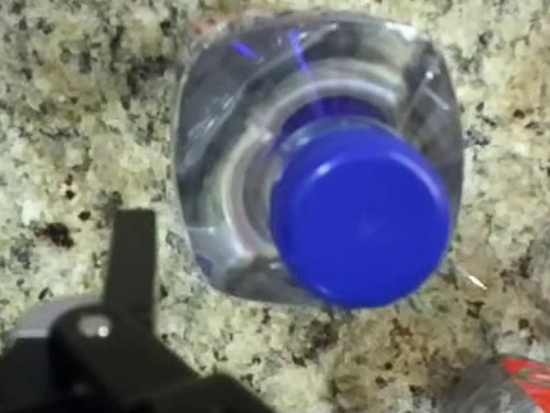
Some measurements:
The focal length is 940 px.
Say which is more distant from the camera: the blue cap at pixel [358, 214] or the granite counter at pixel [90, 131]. the granite counter
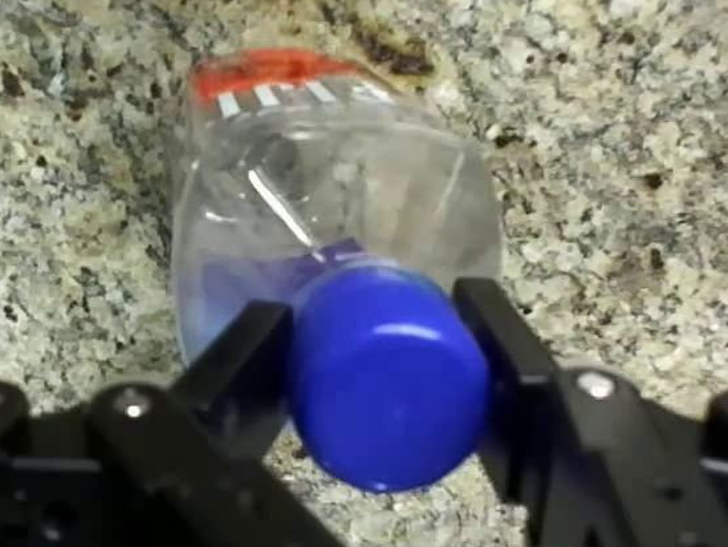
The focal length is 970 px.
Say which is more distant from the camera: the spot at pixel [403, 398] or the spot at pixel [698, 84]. the spot at pixel [698, 84]
